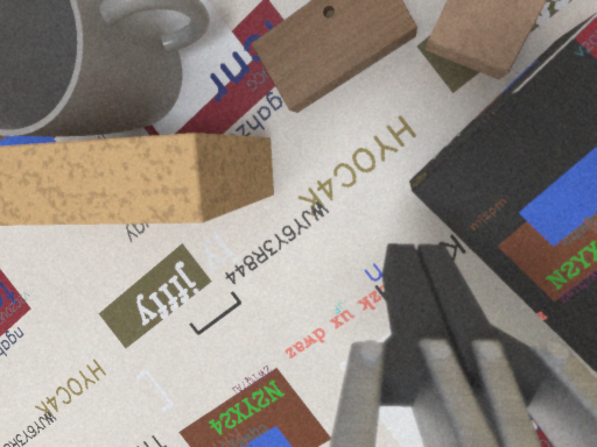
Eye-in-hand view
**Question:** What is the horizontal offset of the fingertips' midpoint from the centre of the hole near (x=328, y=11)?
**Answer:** 11.5cm.

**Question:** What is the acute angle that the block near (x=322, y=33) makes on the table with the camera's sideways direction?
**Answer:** 31°.

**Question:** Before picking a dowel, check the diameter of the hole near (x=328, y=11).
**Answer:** 0.6cm.

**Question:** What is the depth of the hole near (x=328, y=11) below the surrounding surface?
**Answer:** 0.8cm.

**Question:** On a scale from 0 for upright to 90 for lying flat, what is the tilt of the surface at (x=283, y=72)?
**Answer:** 90°.

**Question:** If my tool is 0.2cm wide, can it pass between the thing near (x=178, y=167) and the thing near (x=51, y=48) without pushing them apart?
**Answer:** Yes.

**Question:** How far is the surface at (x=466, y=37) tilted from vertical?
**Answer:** 90°.

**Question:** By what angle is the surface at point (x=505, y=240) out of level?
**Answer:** 0°.

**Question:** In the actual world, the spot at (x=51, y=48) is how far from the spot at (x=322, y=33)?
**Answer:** 16.4cm.

